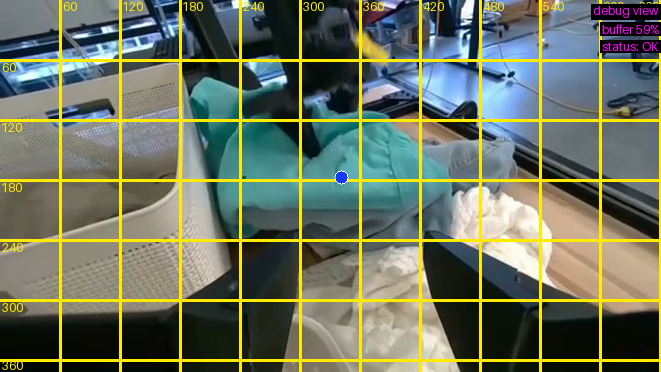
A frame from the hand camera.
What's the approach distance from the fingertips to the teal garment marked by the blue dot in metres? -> roughly 0.204 m
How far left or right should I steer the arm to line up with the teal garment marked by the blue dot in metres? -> left 0.007 m
